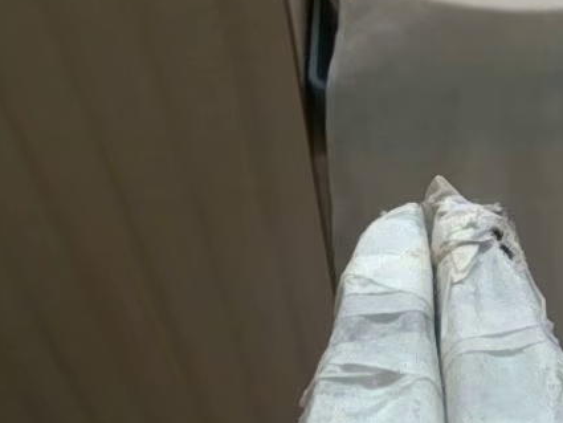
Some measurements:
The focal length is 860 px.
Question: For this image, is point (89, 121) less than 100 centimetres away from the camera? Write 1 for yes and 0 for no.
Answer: 1

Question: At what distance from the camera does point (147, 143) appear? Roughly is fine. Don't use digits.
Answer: Fifty-one centimetres.

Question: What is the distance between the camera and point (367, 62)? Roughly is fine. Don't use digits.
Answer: Forty-nine centimetres.

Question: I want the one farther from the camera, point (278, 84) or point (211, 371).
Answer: Point (211, 371).

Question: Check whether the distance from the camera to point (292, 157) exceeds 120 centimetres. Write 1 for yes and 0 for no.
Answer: 0

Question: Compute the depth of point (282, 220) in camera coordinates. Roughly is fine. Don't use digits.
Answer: Fifty-four centimetres.

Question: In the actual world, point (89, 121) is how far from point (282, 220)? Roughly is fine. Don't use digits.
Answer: Thirteen centimetres.

